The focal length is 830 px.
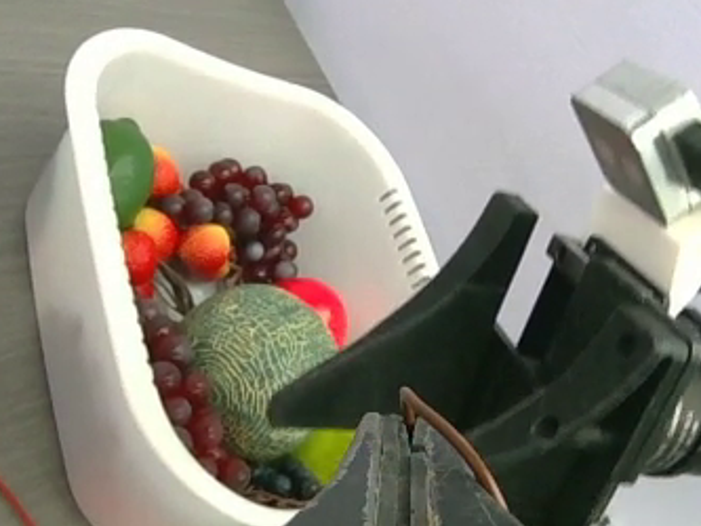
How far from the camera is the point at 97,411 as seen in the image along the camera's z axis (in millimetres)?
472

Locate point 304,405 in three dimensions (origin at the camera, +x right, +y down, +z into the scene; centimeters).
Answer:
(-1.7, 5.2, 30.3)

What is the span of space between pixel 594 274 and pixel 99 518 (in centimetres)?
36.3

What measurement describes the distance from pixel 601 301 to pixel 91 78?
1.193ft

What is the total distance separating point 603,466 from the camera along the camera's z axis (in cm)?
23.3

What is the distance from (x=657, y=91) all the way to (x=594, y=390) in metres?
0.092

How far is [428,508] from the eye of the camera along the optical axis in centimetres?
9.7

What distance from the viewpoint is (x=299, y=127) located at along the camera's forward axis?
2.225 ft

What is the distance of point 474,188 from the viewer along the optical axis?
3.090 feet

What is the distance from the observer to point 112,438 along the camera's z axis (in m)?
0.458

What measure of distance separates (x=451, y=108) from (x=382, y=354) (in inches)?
27.05

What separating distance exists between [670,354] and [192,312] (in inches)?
15.76

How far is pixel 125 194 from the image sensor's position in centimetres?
56.4

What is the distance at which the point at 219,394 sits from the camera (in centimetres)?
52.9

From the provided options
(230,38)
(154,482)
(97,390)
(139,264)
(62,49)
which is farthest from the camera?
(230,38)

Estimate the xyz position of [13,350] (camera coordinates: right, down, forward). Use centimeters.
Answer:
(-21.7, 5.7, 55.1)

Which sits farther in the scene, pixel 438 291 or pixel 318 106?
pixel 318 106

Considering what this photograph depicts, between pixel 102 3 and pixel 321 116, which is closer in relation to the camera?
pixel 321 116

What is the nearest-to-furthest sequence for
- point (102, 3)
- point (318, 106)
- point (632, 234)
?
point (632, 234) → point (318, 106) → point (102, 3)

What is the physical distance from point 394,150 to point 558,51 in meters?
0.230

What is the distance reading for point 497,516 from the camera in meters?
0.093

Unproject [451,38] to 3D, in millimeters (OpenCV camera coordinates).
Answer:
(114, -249, 939)

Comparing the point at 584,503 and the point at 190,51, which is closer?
the point at 584,503
